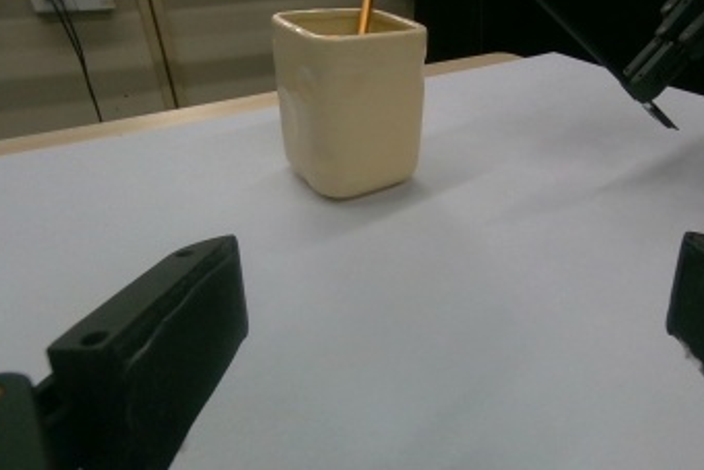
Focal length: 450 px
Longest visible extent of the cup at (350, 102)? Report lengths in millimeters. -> 137
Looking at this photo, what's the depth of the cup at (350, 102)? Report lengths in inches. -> 11
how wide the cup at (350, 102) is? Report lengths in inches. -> 4
